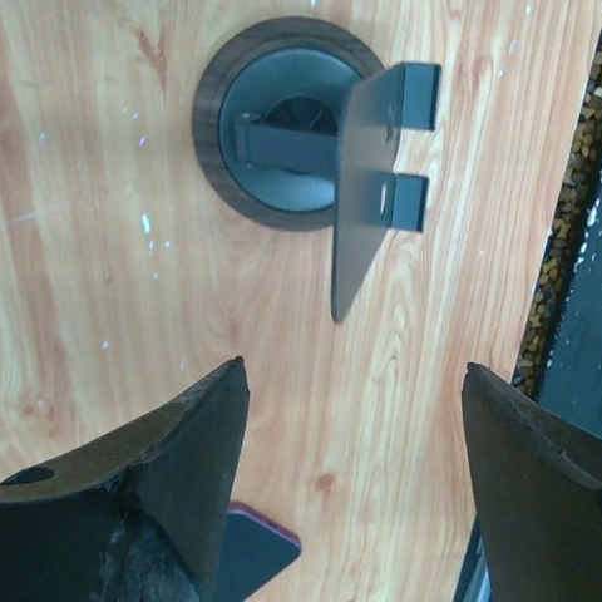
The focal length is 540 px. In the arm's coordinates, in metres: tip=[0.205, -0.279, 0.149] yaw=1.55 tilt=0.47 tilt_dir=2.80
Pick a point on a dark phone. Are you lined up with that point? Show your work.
Dark phone: pixel (262, 546)
Going straight down, the gripper lands at: (314, 227)
Error right in the image ≈ -0.039 m
Error up in the image ≈ -0.220 m
Image right, in the arm's axes = (cos(yaw), sin(yaw)) = (cos(1.55), sin(1.55)) = (0.021, 1.000)
Image up, in the arm's axes = (-sin(yaw), cos(yaw)) = (-1.000, 0.021)
Move = error right * image right + error up * image up = -0.039 * (0.021, 1.000) + (-0.220) * (-1.000, 0.021) = (0.219, -0.044) m
New position = tip + move = (0.205, -0.279) + (0.219, -0.044) = (0.424, -0.323) m
Distance to move = sqrt(0.219^2 + (-0.044)^2) = 0.223 m
Lined up (within 0.02 m)? 0.223 >= 0.02, so no
